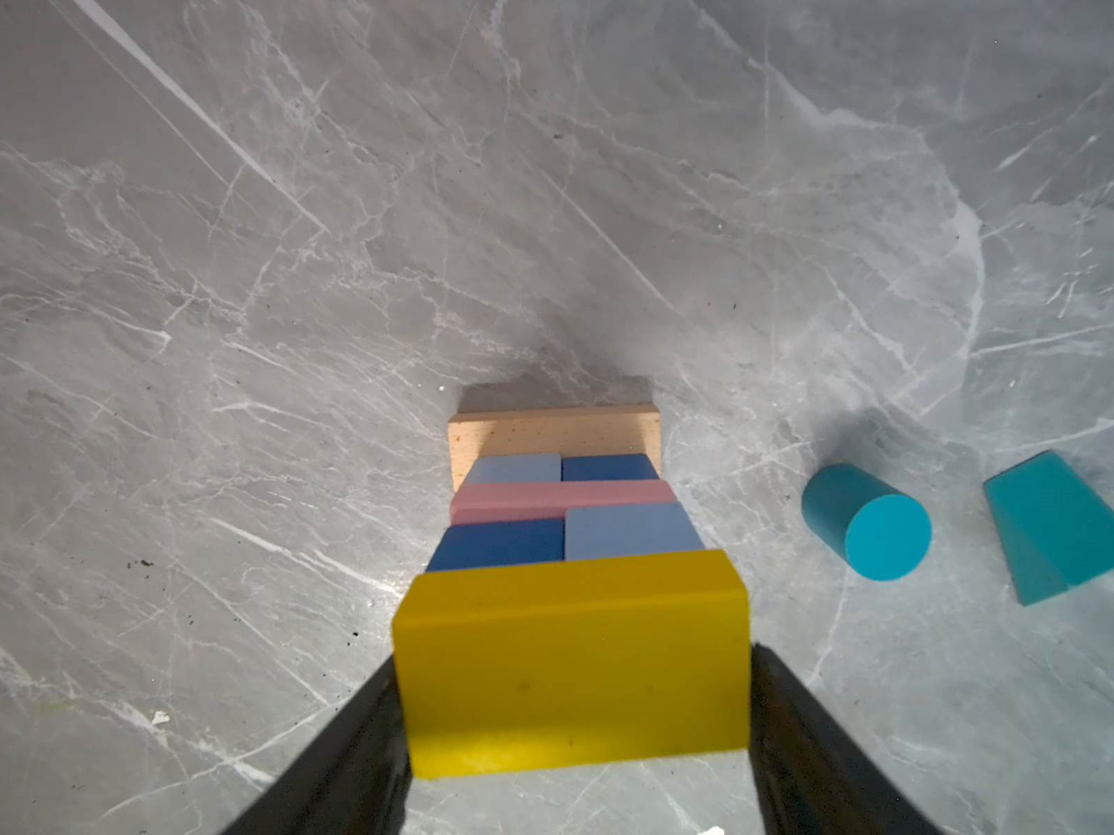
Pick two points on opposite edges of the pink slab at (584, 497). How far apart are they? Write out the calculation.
True span ≈ 5.9 cm
Edges: (451, 505), (673, 493)
Apparent span = √((673 - 451)² + (505 - 493)²) = 222 px
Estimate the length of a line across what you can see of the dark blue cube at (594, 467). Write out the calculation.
True span ≈ 3.0 cm
Edges: (561, 468), (653, 466)
Apparent span = √((653 - 561)² + (468 - 466)²) = 92 px
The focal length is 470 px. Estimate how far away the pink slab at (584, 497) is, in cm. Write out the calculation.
Distance = focal length × true span / apparent span = 470 × 5.9 / 222 = 12.5 cm
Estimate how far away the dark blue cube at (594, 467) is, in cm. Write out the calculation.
Distance = focal length × true span / apparent span = 470 × 3.0 / 92 = 15.3 cm
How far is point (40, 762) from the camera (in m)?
0.202
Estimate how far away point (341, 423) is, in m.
0.177
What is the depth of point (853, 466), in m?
0.184
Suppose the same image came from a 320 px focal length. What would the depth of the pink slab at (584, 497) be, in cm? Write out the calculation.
Distance = focal length × true span / apparent span = 320 × 5.9 / 222 = 8.5 cm
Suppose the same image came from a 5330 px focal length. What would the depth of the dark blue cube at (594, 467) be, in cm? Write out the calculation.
Distance = focal length × true span / apparent span = 5330 × 3.0 / 92 = 173.8 cm
